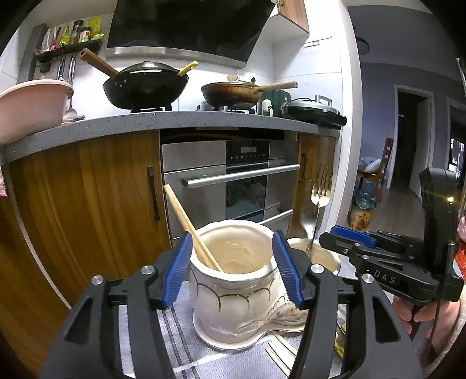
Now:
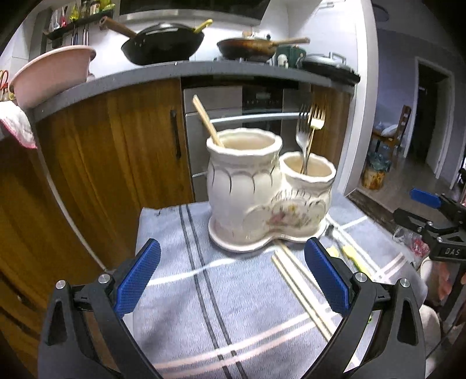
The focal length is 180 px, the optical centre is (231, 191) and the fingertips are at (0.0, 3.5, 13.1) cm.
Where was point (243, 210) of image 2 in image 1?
[235, 325]
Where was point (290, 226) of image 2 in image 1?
[287, 321]
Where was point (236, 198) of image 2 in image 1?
[227, 315]
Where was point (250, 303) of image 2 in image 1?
out of view
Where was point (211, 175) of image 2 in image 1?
[194, 287]
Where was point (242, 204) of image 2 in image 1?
[234, 320]
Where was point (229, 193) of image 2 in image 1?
[217, 312]
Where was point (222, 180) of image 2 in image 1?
[208, 298]
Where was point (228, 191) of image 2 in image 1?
[217, 310]
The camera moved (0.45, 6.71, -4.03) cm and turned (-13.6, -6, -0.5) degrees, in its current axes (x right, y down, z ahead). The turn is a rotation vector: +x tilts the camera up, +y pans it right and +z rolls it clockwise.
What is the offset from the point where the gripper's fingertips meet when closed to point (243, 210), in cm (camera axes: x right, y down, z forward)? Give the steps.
In image 1: (235, 325)
Lens distortion: too large to triangulate
Depth ~ 19.4 cm
Right of the camera = (x - centre x) * depth / focal length = (243 - 231) * 19.4 / 180 = 1.3 cm
Down from the camera = (y - centre y) * depth / focal length = (210 - 191) * 19.4 / 180 = 2.0 cm
Offset = (right, down, depth) - fingertips = (1.3, 2.0, 19.4) - (0.0, 3.5, 13.1) = (1.3, -1.5, 6.3) cm
Between the fingers? no
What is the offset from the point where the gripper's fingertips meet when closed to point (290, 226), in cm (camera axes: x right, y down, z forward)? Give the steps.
In image 1: (287, 321)
Lens distortion: too large to triangulate
Depth ~ 23.3 cm
Right of the camera ~ 8.2 cm
Down from the camera ~ 4.7 cm
Offset = (right, down, depth) - fingertips = (8.2, 4.7, 23.3) - (0.0, 3.5, 13.1) = (8.2, 1.2, 10.2) cm
Between the fingers? no
